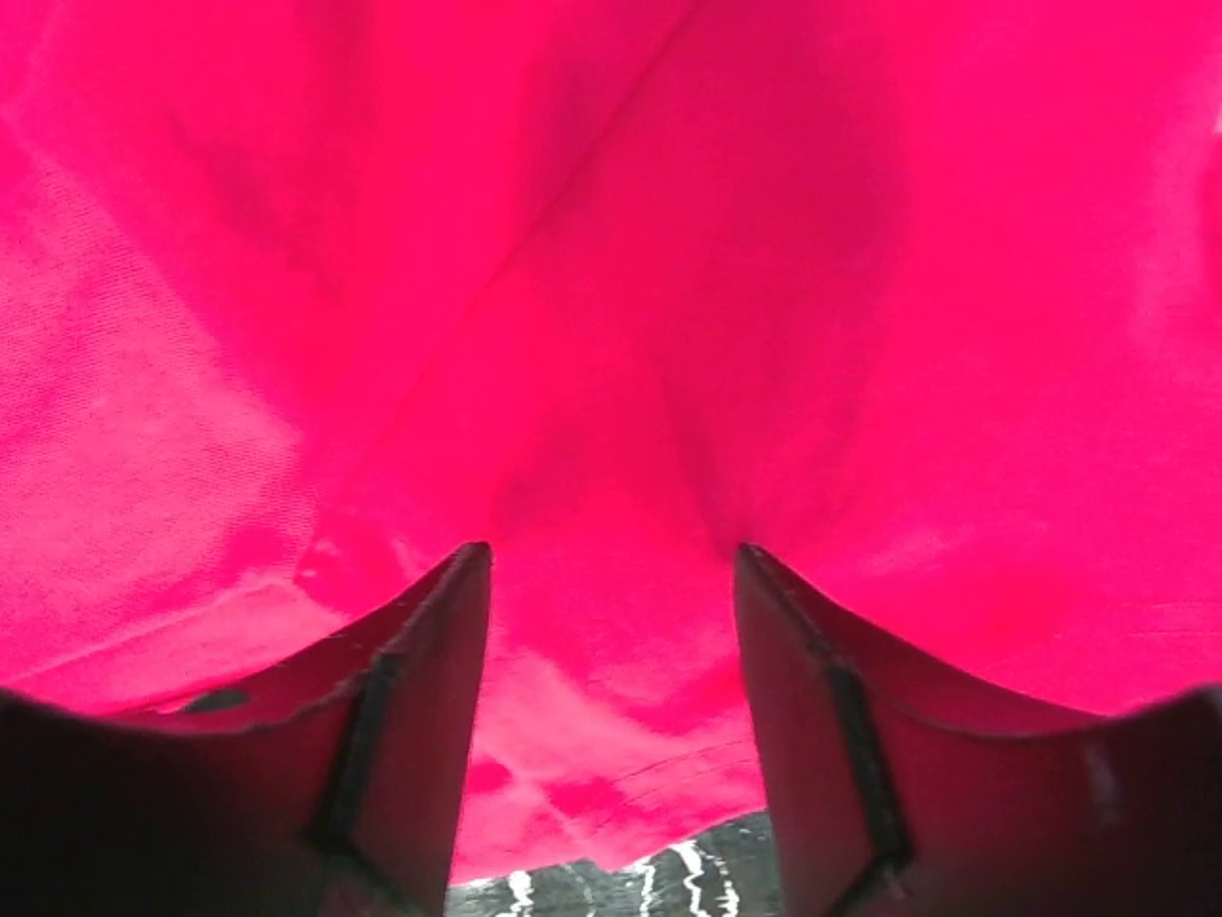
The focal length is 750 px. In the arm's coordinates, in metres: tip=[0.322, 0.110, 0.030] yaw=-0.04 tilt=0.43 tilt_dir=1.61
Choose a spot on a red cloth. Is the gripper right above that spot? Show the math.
Red cloth: pixel (573, 287)
Where the gripper would land: (611, 540)
Offset right in the picture ≈ -0.006 m
Offset up in the picture ≈ 0.054 m
Picture right, in the arm's axes = (cos(yaw), sin(yaw)) = (cos(-0.04), sin(-0.04)) = (0.999, -0.040)
Picture up, in the arm's axes = (-sin(yaw), cos(yaw)) = (0.040, 0.999)
Move = offset right * picture right + offset up * picture up = -0.006 * (0.999, -0.040) + 0.054 * (0.040, 0.999) = (-0.004, 0.054) m
New position = tip + move = (0.322, 0.110) + (-0.004, 0.054) = (0.318, 0.164) m
Length of the move = sqrt((-0.004)^2 + 0.054^2) = 0.054 m
Lined up (within 0.02 m)? 0.054 >= 0.02, so no
